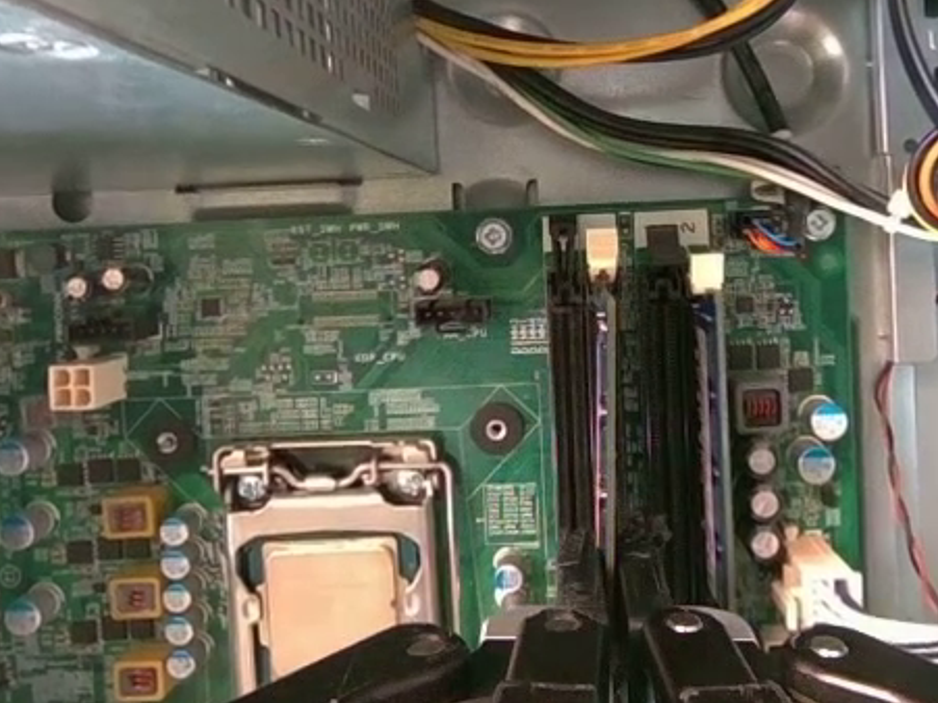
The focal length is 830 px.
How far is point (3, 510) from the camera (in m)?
0.187
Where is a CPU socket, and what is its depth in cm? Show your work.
Location: (333, 577)
Edge pixels: (230, 570), (455, 545)
Apparent size = sqrt((455 - 230)**2 + (570 - 545)**2) = 226 px
Physical size ~ 5.0 cm
Depth = focal length * physical size / apparent size = 830 * 5.0 / 226 = 18.4 cm
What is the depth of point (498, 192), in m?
0.193
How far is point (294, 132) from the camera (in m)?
0.109
